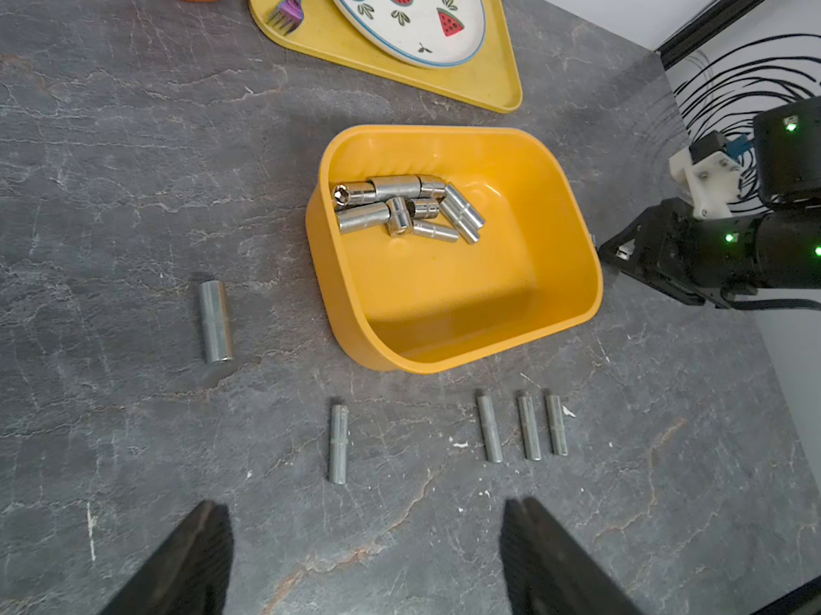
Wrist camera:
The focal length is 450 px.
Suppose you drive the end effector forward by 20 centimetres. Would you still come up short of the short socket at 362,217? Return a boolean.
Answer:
True
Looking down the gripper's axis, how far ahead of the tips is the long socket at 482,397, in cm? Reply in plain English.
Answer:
Approx. 21.0 centimetres.
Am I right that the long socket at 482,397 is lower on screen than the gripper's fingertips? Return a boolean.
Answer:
False.
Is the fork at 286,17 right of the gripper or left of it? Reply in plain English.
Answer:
Pretty sure it's left.
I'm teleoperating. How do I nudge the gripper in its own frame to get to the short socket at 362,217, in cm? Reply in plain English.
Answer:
You'd move 0.1 centimetres to the left, 3.6 centimetres down and 26.1 centimetres forward.
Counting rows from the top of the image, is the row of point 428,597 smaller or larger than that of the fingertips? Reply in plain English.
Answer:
The row number is larger for point 428,597.
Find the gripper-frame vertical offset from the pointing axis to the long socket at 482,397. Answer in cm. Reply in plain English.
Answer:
In the gripper frame, the vertical correction needed to align with the long socket at 482,397 is 16.0 centimetres down.
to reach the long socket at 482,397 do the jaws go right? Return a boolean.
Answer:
True
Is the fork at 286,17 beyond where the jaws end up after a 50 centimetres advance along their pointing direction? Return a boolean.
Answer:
False
